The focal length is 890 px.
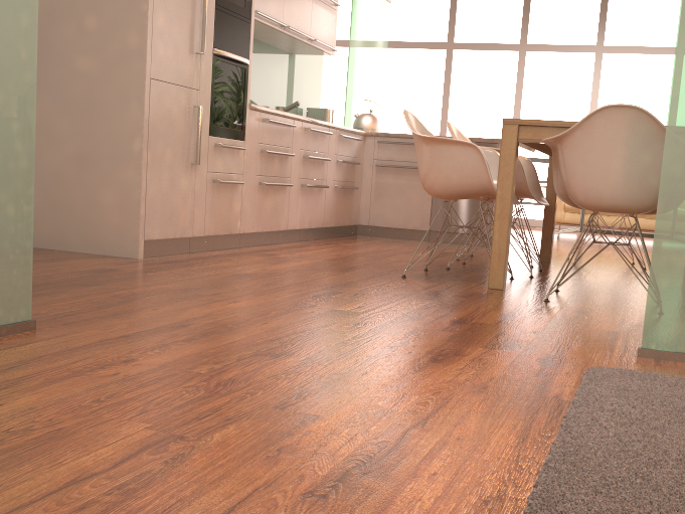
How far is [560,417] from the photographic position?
187 centimetres

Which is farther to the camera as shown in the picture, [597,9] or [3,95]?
[597,9]

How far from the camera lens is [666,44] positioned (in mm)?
11647

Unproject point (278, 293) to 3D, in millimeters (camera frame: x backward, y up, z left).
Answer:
(-3572, -147, 259)

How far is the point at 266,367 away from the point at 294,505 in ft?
3.02

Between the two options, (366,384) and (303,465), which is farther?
(366,384)

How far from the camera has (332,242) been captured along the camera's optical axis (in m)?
6.65

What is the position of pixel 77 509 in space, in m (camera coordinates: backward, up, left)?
(-1.20, -0.34, 0.36)

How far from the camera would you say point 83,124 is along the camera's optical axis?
457 centimetres

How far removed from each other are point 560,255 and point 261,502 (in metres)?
6.02

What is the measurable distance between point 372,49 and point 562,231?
2.93 m

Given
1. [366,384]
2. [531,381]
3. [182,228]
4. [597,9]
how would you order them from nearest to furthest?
[366,384] → [531,381] → [182,228] → [597,9]

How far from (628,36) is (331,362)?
10.7 m

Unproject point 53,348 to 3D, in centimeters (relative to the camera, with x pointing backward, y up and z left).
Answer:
(-222, -23, 72)

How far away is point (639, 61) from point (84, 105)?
29.8 feet

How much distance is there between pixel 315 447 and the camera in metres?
1.55

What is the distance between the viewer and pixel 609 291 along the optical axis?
4.55m

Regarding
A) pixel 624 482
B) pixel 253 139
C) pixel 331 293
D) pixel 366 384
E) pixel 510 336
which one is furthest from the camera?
pixel 253 139

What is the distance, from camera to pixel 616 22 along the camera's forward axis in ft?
38.8

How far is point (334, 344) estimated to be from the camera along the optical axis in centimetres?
254

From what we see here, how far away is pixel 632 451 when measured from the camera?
158cm

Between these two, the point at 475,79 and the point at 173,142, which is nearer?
the point at 173,142

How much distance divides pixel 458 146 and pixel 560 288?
35.7 inches
